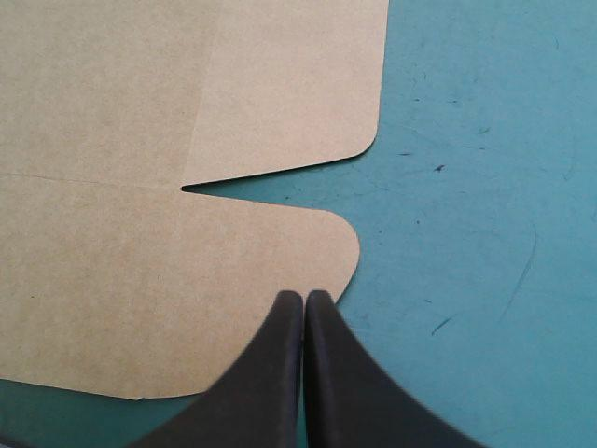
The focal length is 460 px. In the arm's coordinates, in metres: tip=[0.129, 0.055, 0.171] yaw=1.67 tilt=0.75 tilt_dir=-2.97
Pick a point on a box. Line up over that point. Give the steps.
Box: at (169, 262)
Where the gripper would land: (312, 350)
Error right in the image ≈ -0.070 m
Error up in the image ≈ 0.040 m
Image right, in the arm's axes = (cos(yaw), sin(yaw)) = (cos(1.67), sin(1.67)) = (-0.099, 0.995)
Image up, in the arm's axes = (-sin(yaw), cos(yaw)) = (-0.995, -0.099)
Move = error right · image right + error up · image up = -0.070 · (-0.099, 0.995) + 0.040 · (-0.995, -0.099) = (-0.033, -0.074) m
New position = tip + move = (0.129, 0.055) + (-0.033, -0.074) = (0.096, -0.019) m
Length of the move = √((-0.033)² + (-0.074)²) = 0.081 m
Lined up before moving (within 0.02 m)? 0.081 ≥ 0.02, so no
